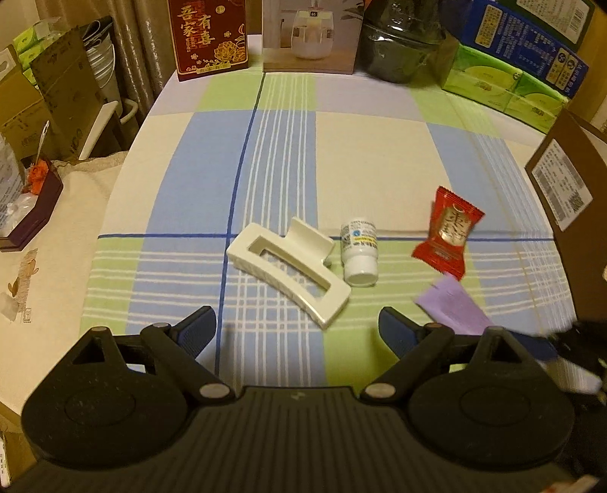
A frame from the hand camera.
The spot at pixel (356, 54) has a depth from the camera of 33 centimeters.
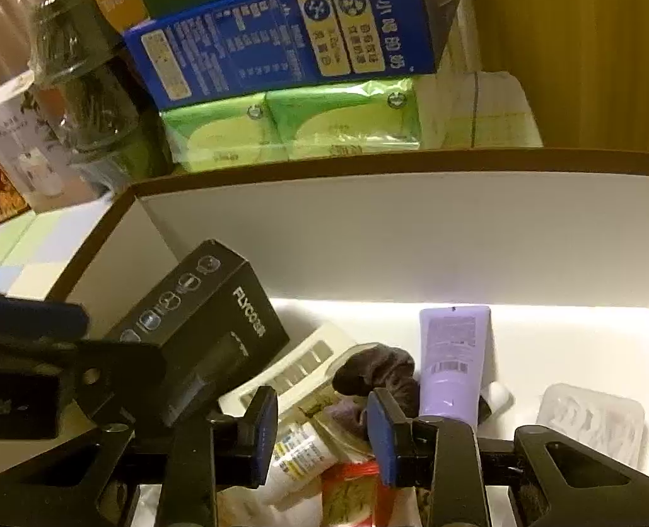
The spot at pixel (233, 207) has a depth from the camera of 28 centimeters.
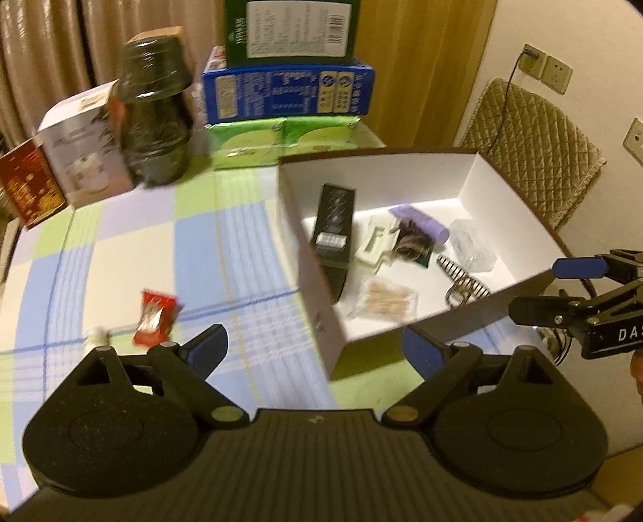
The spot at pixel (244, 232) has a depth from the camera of 42 centimeters.
